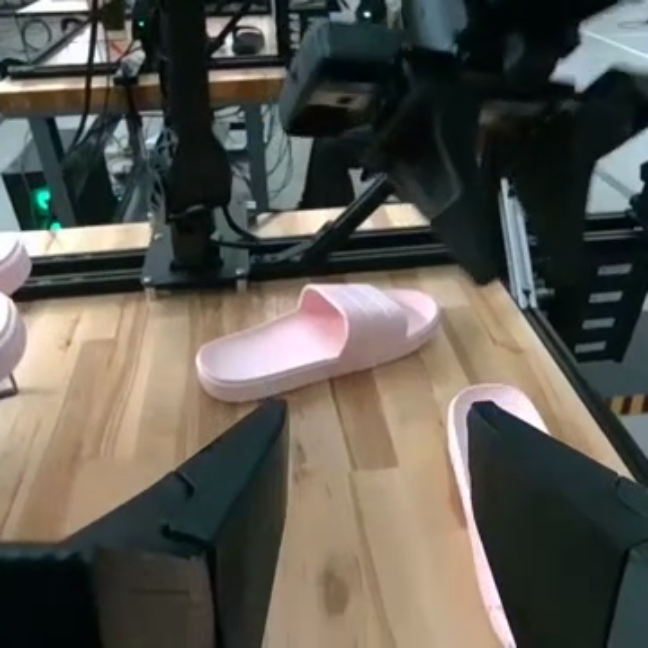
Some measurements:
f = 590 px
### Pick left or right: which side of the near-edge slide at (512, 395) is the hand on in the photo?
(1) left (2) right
1

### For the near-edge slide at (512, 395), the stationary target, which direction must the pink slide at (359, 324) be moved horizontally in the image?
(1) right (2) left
1

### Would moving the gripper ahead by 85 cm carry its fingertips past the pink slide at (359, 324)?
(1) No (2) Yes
2

